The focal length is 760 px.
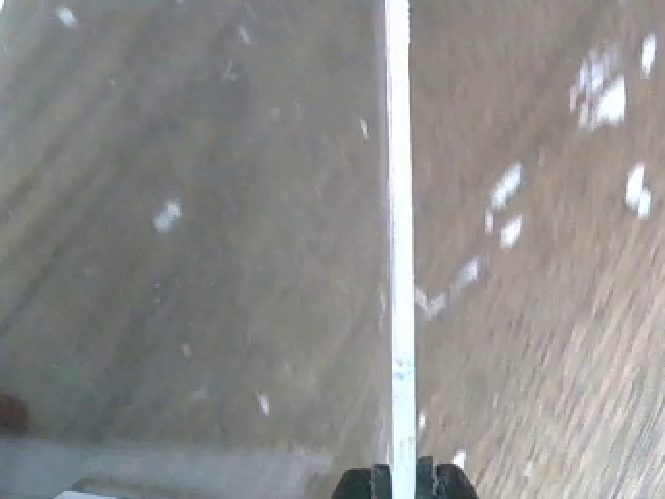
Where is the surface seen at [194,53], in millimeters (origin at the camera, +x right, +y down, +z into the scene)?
(-42, -60, 237)

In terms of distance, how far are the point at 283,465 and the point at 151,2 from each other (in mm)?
148

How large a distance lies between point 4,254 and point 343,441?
0.108 meters

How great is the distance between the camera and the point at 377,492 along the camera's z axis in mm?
84

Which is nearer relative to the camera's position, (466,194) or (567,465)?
(567,465)

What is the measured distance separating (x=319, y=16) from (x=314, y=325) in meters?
0.096

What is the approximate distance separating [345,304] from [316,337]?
1.2cm

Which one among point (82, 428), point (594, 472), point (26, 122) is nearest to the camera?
point (594, 472)

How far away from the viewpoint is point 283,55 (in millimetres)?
232

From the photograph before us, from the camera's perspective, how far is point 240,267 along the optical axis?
0.707 feet

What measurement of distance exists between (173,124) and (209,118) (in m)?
0.011

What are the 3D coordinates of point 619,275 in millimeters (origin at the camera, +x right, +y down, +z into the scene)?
(77, 7, 198)

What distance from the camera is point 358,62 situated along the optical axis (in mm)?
227

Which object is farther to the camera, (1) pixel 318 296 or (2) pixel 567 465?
(1) pixel 318 296

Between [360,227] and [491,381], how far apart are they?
0.056 m

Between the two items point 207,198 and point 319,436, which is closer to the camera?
point 319,436

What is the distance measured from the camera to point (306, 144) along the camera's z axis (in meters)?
0.223

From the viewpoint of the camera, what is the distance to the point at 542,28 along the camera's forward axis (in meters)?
0.223

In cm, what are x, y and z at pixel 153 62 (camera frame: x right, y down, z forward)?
(-5.5, -5.7, 23.7)

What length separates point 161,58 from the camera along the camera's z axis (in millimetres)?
237

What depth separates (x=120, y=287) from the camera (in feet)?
0.713

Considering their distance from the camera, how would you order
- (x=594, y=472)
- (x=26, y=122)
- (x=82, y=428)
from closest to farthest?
(x=594, y=472) → (x=82, y=428) → (x=26, y=122)

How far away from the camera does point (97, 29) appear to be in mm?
241
